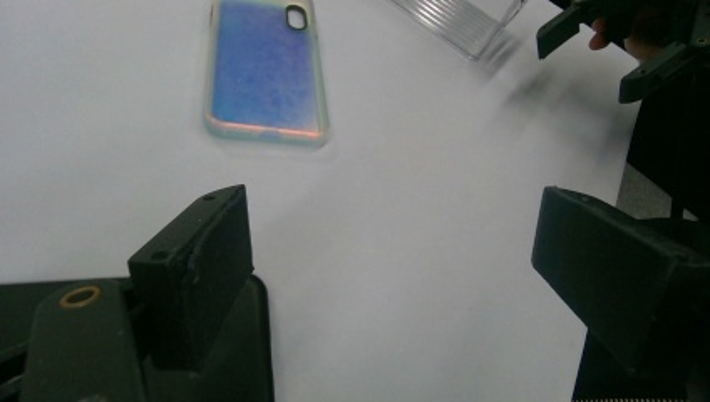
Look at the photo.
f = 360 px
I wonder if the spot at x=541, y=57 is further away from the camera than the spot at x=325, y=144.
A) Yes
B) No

A

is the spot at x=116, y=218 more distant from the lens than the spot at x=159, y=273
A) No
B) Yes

B

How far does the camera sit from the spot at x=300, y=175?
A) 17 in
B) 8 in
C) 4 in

B

